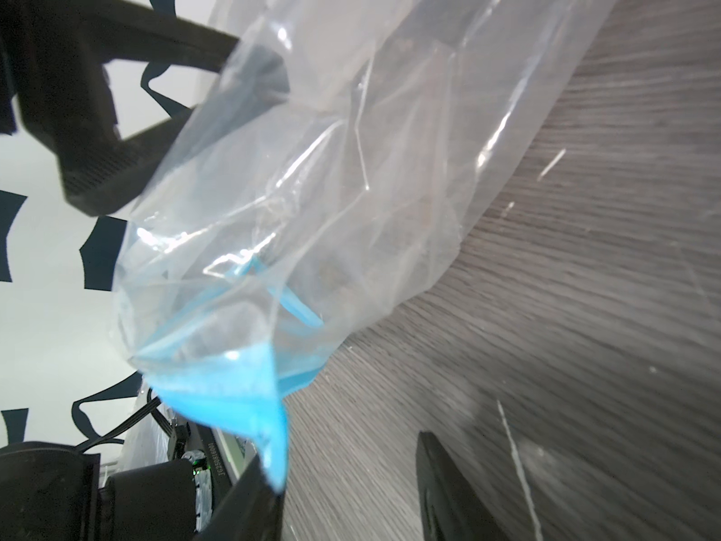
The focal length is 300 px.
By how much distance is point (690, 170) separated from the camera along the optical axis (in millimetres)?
73

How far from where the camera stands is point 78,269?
40.3 cm

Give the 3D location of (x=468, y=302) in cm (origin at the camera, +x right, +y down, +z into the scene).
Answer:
(3.9, 1.1, 10.9)

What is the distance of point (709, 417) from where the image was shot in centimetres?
6.6

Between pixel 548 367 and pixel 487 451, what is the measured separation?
0.03 m

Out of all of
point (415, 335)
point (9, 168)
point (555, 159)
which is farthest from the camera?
point (9, 168)

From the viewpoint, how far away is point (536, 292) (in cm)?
9.4

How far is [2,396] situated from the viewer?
39.0 cm

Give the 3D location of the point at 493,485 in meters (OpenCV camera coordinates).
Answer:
(0.042, 0.063, 0.095)

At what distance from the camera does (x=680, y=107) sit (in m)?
0.08

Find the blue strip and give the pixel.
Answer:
[232, 393]

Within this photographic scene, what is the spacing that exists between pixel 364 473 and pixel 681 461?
4.14 inches

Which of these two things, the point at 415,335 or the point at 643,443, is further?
the point at 415,335

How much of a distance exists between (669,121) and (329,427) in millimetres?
163

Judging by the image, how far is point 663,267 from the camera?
74 mm

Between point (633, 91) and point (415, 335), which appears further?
point (415, 335)

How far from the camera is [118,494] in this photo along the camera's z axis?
0.21 metres
